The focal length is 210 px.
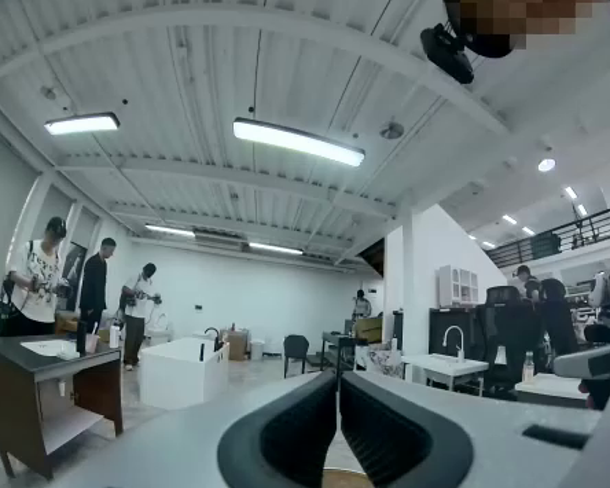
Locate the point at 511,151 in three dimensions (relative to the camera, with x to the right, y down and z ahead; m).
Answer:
(1.803, -0.913, 1.282)

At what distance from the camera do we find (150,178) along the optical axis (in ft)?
9.23

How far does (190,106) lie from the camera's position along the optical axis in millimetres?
1740

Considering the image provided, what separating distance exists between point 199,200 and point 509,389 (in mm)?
4802

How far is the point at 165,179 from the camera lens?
2869mm

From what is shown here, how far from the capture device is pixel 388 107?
1.57 meters

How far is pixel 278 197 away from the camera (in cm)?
322.0

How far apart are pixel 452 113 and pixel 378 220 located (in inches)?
80.19

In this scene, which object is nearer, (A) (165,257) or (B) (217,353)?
(B) (217,353)

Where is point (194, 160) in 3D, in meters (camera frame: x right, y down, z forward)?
(-1.419, -1.089, 2.505)

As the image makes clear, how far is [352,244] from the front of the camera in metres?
4.33

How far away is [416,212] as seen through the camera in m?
2.48

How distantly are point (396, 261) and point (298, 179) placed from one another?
6.477 ft

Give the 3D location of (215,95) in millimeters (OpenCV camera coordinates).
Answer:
(-821, -1332, 1643)

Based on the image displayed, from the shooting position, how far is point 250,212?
12.333ft

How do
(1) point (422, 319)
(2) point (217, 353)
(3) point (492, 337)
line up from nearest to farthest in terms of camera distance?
1. (3) point (492, 337)
2. (1) point (422, 319)
3. (2) point (217, 353)

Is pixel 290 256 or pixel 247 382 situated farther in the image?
pixel 290 256

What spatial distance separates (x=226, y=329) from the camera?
175.83 inches

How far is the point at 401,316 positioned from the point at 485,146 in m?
2.26

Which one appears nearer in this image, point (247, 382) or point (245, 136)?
point (245, 136)

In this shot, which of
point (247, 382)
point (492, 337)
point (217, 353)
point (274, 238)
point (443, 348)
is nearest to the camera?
point (492, 337)

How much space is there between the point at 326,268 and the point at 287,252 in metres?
1.07

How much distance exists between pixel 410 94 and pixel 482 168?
1.05 metres
